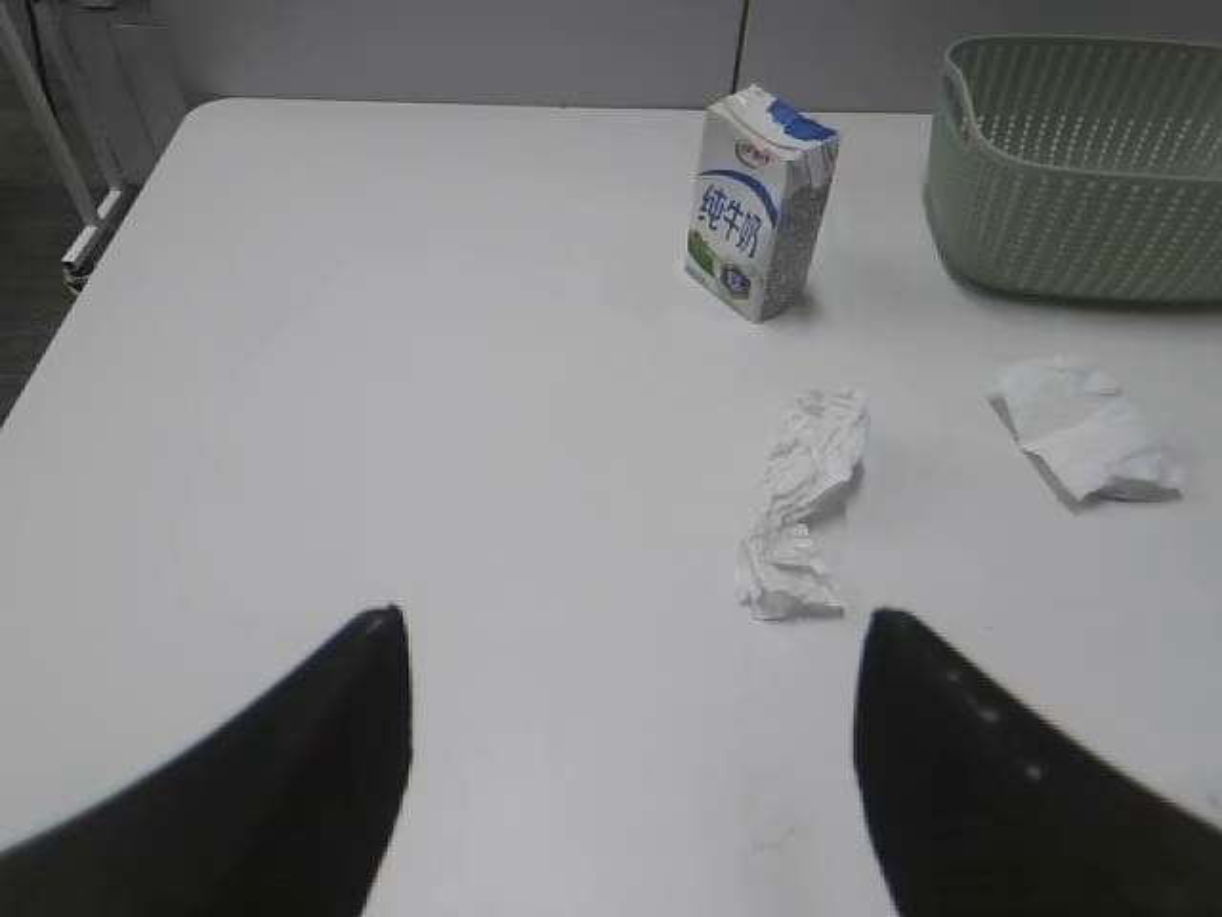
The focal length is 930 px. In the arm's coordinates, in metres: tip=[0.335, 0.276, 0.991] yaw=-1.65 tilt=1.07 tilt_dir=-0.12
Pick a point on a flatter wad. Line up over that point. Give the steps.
Flatter wad: at (1083, 430)
Going straight down, the gripper lands: below the picture
Offset right in the picture ~ 0.242 m
Offset up in the picture ~ 0.249 m
Picture right, in the arm's axes = (cos(yaw), sin(yaw)) = (cos(-1.65), sin(-1.65)) = (-0.079, -0.997)
Picture up, in the arm's axes = (-sin(yaw), cos(yaw)) = (0.997, -0.079)
Move = offset right * picture right + offset up * picture up = 0.242 * (-0.079, -0.997) + 0.249 * (0.997, -0.079) = (0.229, -0.261) m
New position = tip + move = (0.335, 0.276) + (0.229, -0.261) = (0.564, 0.015) m
Distance to move = sqrt(0.229**2 + (-0.261)**2) = 0.347 m
Lined up to begin with (within 0.02 m)? 0.347 >= 0.02, so no
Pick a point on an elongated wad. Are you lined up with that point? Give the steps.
Elongated wad: at (802, 501)
Going straight down, the gripper lands: below the picture
Offset right in the picture ~ 0.097 m
Offset up in the picture ~ 0.196 m
Picture right, in the arm's axes = (cos(yaw), sin(yaw)) = (cos(-1.65), sin(-1.65)) = (-0.079, -0.997)
Picture up, in the arm's axes = (-sin(yaw), cos(yaw)) = (0.997, -0.079)
Move = offset right * picture right + offset up * picture up = 0.097 * (-0.079, -0.997) + 0.196 * (0.997, -0.079) = (0.188, -0.112) m
New position = tip + move = (0.335, 0.276) + (0.188, -0.112) = (0.523, 0.164) m
Distance to move = sqrt(0.188**2 + (-0.112)**2) = 0.219 m
Lined up (within 0.02 m)? 0.219 >= 0.02, so no
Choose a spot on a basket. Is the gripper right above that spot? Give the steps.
Basket: at (1079, 172)
Going straight down, the gripper lands: below the picture
Offset right in the picture ~ 0.237 m
Offset up in the picture ~ 0.351 m
Picture right, in the arm's axes = (cos(yaw), sin(yaw)) = (cos(-1.65), sin(-1.65)) = (-0.079, -0.997)
Picture up, in the arm's axes = (-sin(yaw), cos(yaw)) = (0.997, -0.079)
Move = offset right * picture right + offset up * picture up = 0.237 * (-0.079, -0.997) + 0.351 * (0.997, -0.079) = (0.331, -0.264) m
New position = tip + move = (0.335, 0.276) + (0.331, -0.264) = (0.666, 0.012) m
Distance to move = sqrt(0.331**2 + (-0.264)**2) = 0.423 m
Lined up (within 0.02 m)? 0.423 >= 0.02, so no
